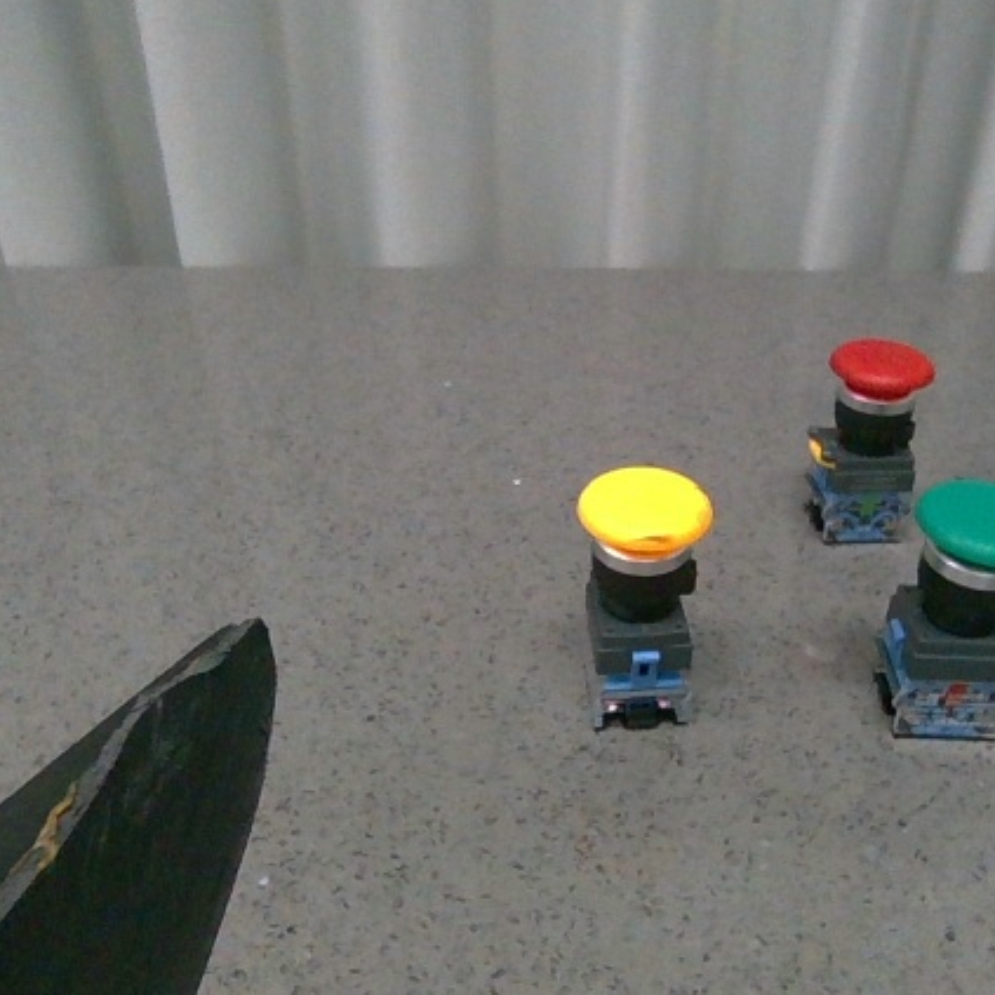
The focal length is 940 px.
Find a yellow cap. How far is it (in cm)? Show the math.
Location: (640, 511)
Endpoints: (577, 512), (711, 512)
Span in the image = 711 - 577 = 134 px
Real span: about 3.8 cm
Depth = focal length * real span / span in the image = 940 * 3.8 / 134 = 26.7 cm
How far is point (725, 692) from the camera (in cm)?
30.5
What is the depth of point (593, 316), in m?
0.592
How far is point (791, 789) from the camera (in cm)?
27.1
